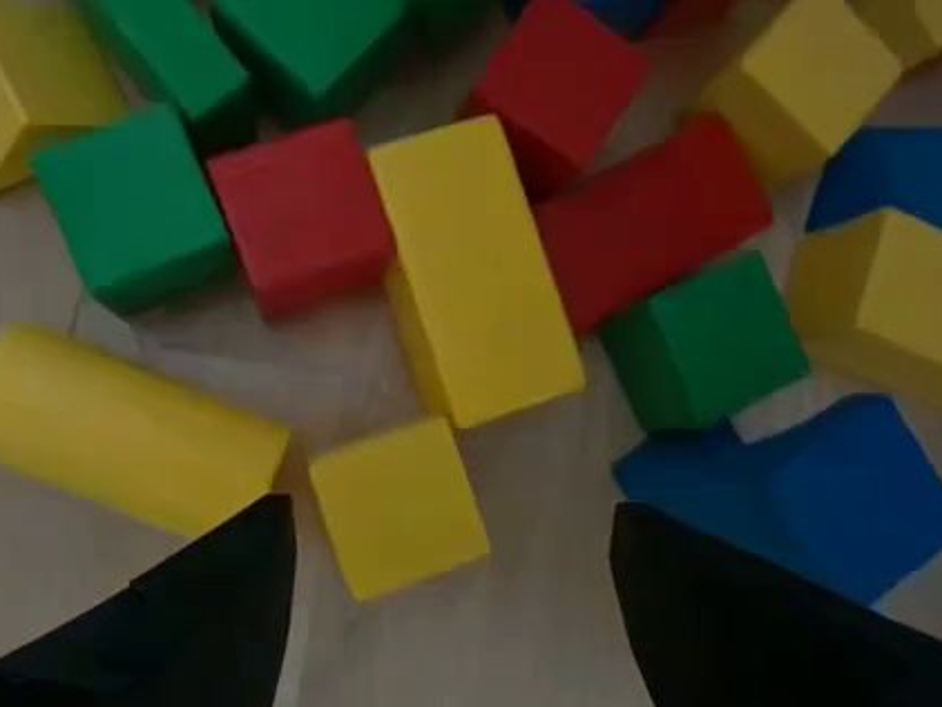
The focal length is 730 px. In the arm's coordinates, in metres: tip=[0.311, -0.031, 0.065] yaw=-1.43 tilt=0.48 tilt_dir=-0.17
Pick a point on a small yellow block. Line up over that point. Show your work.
Small yellow block: pixel (396, 507)
Where the gripper would land: (410, 515)
Error right in the picture ≈ -0.003 m
Error up in the picture ≈ 0.001 m
Picture right, in the arm's axes = (cos(yaw), sin(yaw)) = (cos(-1.43), sin(-1.43)) = (0.140, -0.990)
Picture up, in the arm's axes = (-sin(yaw), cos(yaw)) = (0.990, 0.140)
Move = error right · picture right + error up · picture up = -0.003 · (0.140, -0.990) + 0.001 · (0.990, 0.140) = (0.001, 0.003) m
Target = tip + move = (0.311, -0.031) + (0.001, 0.003) = (0.312, -0.028) m
Distance to move = √(0.001² + 0.003²) = 0.003 m
Lined up to begin with (within 0.02 m)? 0.003 < 0.02, so yes
